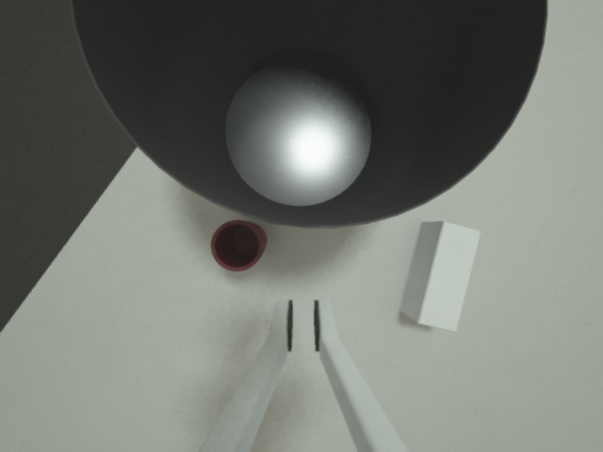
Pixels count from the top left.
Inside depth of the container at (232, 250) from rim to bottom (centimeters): 6.5 cm
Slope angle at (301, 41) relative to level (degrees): 74°
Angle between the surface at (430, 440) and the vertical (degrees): 90°
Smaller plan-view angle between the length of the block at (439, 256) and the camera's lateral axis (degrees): 76°
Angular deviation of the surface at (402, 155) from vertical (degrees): 9°
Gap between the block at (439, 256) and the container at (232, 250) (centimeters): 16.5 cm
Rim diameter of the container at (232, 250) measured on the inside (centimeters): 3.6 cm
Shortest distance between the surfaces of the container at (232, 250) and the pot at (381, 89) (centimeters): 1.2 cm
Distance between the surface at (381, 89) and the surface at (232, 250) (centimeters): 22.5 cm
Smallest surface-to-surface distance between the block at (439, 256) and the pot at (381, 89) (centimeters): 7.9 cm
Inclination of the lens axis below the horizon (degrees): 86°
